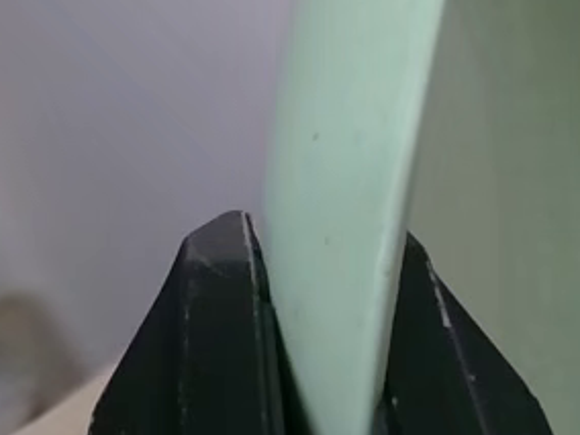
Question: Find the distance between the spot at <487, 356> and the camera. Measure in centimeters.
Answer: The spot at <487, 356> sits about 6.7 cm away.

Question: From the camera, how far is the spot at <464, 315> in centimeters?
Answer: 7.0 cm.

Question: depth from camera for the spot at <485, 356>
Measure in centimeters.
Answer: Approximately 6.7 cm.

